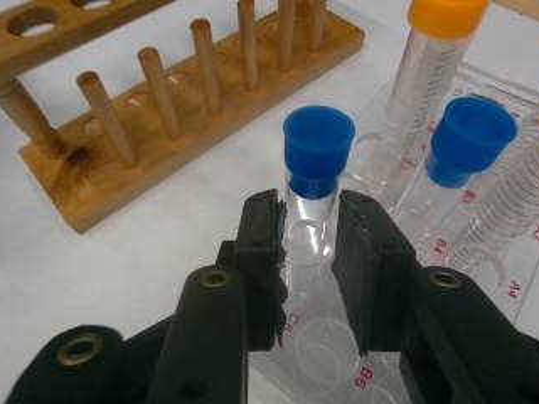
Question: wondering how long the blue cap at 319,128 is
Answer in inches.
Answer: 0.7 inches.

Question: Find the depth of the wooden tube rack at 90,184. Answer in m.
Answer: 0.201 metres.

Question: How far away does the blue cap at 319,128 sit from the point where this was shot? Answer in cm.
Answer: 7.1 centimetres.

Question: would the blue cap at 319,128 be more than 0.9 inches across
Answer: No.

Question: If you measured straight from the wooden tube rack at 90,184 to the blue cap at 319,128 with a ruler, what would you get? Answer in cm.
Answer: 17.0 centimetres.

